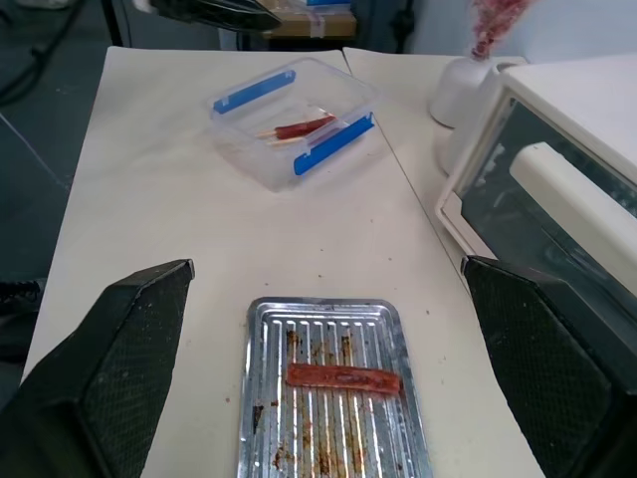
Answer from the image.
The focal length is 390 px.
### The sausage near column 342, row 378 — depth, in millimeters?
317 mm or so.

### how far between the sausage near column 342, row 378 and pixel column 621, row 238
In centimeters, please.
Estimated: 21.6 cm.

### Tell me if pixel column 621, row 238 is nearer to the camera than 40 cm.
yes

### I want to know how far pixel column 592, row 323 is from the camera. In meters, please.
0.065 m or so.

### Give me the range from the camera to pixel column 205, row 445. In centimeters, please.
The camera is 28.5 cm from pixel column 205, row 445.

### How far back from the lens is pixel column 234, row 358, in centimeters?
33.1 cm, roughly.

